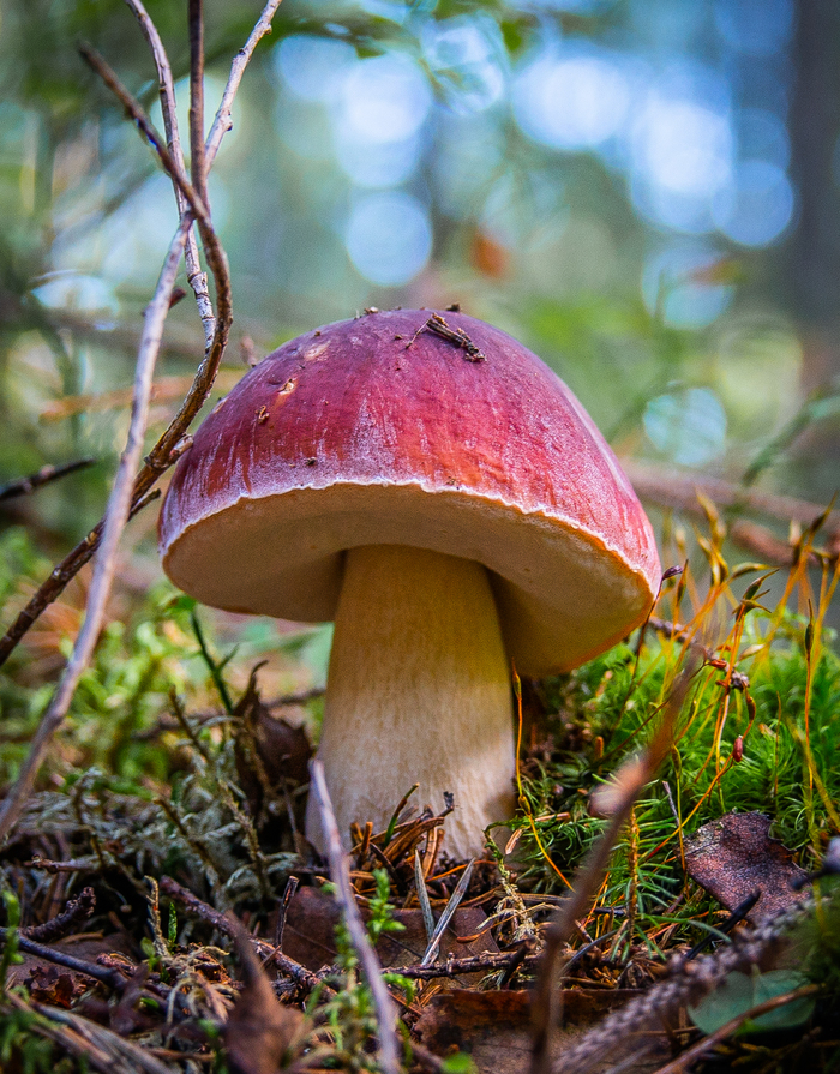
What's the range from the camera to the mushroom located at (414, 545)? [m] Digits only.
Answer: 0.19
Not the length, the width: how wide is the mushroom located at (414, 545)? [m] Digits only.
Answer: 0.11
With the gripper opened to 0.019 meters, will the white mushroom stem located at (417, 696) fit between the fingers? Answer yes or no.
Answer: no
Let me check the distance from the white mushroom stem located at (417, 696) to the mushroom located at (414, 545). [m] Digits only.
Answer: 0.04
